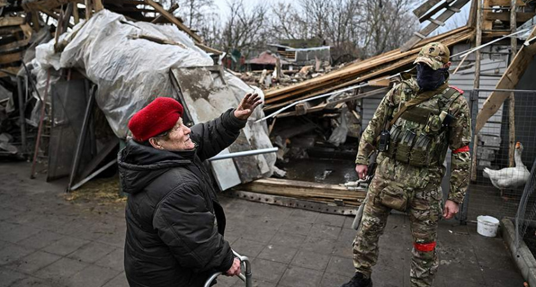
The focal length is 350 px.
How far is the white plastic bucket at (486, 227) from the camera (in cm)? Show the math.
Opposite edges: (476, 225), (499, 225)
Actual size: about 26.8 cm
Size in the image = 499 - 476 = 23 px
Depth = focal length * actual size / size in the image = 350 * 26.8 / 23 = 407.8 cm
